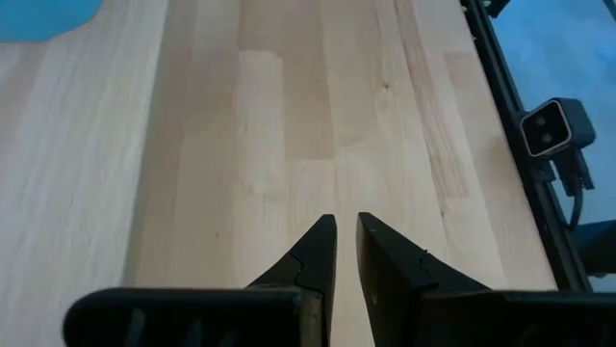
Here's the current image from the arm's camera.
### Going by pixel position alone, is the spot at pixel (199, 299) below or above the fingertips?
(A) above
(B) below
B

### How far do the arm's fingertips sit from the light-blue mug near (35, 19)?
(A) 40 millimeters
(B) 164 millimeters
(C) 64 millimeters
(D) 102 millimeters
B

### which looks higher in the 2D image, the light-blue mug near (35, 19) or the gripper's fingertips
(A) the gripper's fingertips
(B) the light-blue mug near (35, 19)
B

